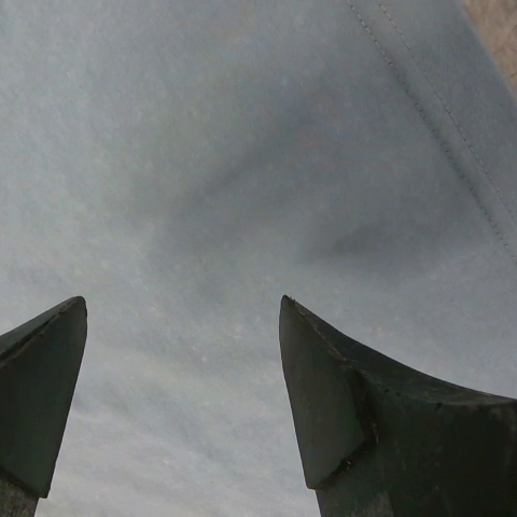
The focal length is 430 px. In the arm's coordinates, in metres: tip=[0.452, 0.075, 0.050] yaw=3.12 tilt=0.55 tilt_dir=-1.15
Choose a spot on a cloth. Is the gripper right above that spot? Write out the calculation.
Cloth: at (181, 164)
Spot straight below the gripper: (204, 270)
Error right in the image ≈ -0.010 m
Error up in the image ≈ 0.045 m
Image right, in the arm's axes = (cos(yaw), sin(yaw)) = (cos(3.12), sin(3.12)) = (-1.000, 0.022)
Image up, in the arm's axes = (-sin(yaw), cos(yaw)) = (-0.022, -1.000)
Move = error right × image right + error up × image up = -0.010 × (-1.000, 0.022) + 0.045 × (-0.022, -1.000) = (0.009, -0.045) m
Target = tip + move = (0.452, 0.075) + (0.009, -0.045) = (0.461, 0.030) m
Length of the move = √(0.009² + (-0.045)²) = 0.046 m
Lined up (within 0.02 m)? 0.046 ≥ 0.02, so no
